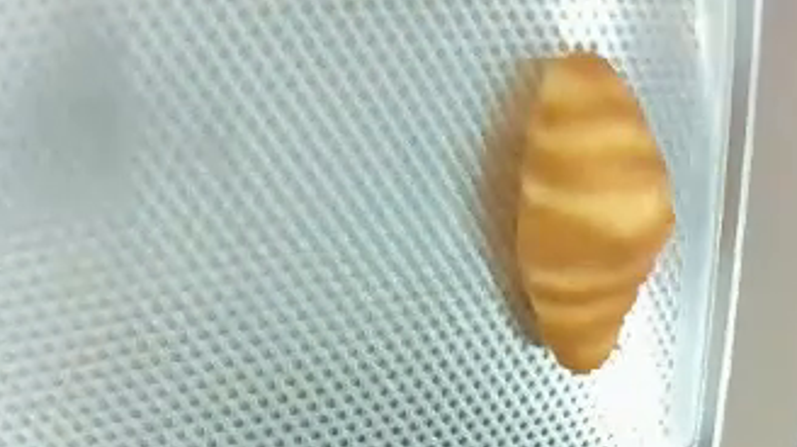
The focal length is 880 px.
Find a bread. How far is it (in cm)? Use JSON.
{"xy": [581, 212], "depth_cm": 34.2}
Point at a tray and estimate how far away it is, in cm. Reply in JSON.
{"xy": [69, 232], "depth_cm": 29.9}
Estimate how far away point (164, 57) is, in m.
0.291
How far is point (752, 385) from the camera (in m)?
0.492
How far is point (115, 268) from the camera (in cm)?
31.2
